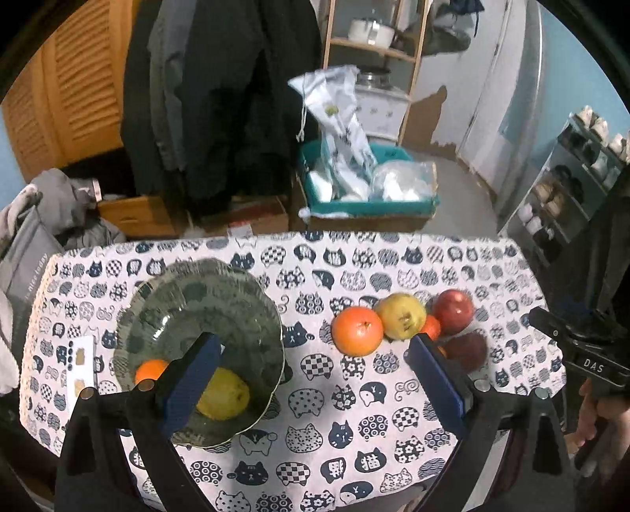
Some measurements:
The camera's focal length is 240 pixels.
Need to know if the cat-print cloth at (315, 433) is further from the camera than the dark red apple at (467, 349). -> no
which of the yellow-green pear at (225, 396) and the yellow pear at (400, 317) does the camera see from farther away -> yellow pear
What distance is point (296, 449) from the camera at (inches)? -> 8.5
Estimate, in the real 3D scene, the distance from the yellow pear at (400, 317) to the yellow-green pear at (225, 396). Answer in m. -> 0.225
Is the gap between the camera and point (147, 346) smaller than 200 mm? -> no
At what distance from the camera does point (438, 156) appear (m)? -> 1.598
